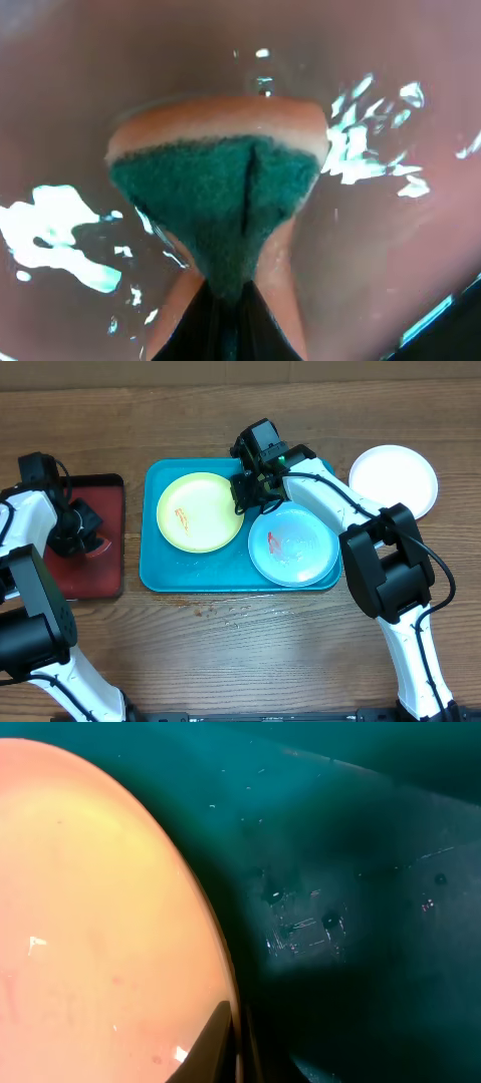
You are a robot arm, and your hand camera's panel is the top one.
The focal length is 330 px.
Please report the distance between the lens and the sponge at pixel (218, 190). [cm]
9.0cm
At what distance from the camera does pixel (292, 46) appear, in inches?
3.5in
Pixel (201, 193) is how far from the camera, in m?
0.091m
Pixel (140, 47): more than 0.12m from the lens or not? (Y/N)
N
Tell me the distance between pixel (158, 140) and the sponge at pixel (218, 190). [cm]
2.2cm
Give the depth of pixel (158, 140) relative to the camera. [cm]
9.1cm
